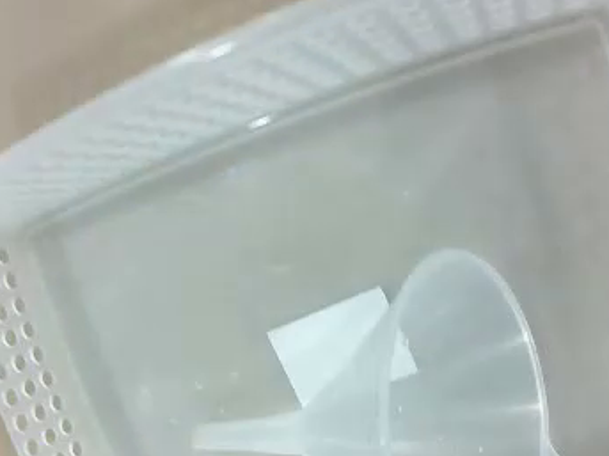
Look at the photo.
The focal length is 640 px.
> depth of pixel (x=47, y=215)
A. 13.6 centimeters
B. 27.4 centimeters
B
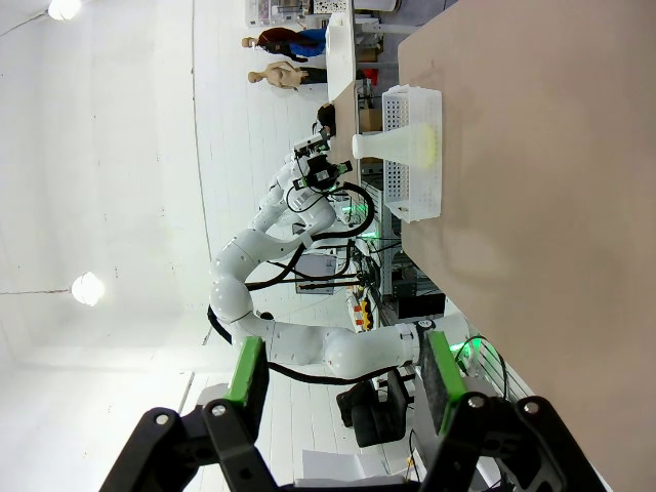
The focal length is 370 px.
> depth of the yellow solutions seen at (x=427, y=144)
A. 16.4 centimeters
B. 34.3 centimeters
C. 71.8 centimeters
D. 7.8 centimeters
C
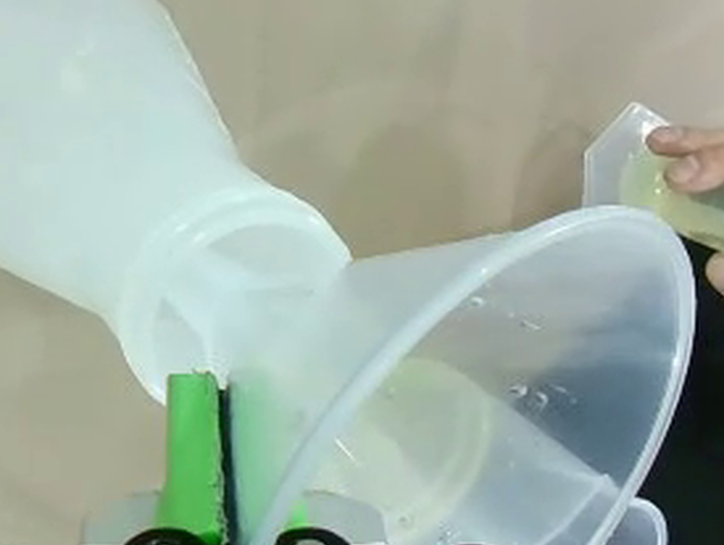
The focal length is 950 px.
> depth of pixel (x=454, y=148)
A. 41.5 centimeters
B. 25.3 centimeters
A
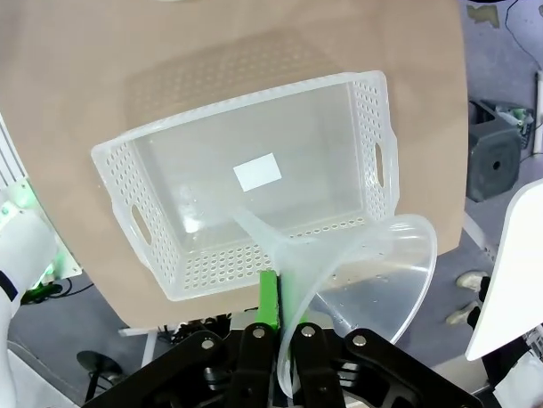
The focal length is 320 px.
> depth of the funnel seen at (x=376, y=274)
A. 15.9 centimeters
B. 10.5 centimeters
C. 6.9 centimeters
A
